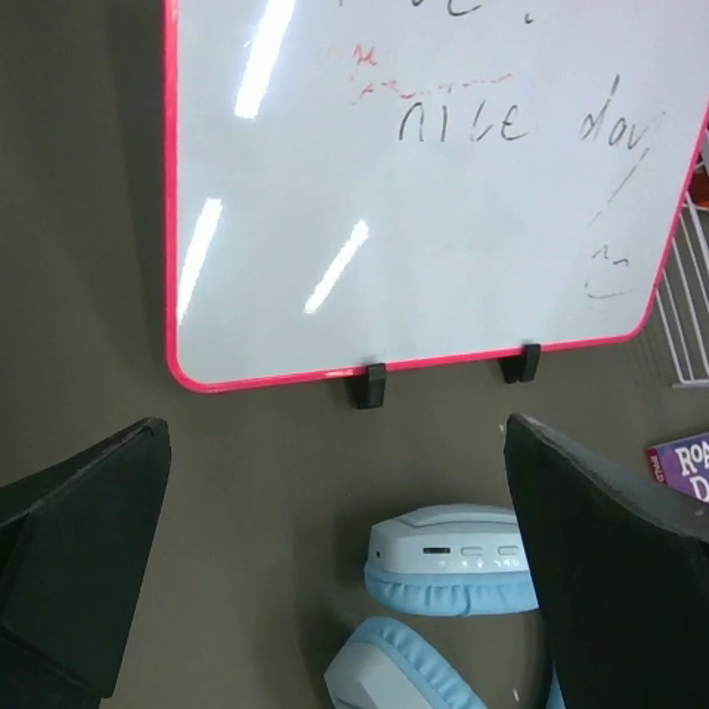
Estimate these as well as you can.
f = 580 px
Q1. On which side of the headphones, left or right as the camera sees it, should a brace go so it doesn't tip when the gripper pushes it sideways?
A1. right

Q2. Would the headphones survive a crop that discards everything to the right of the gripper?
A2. no

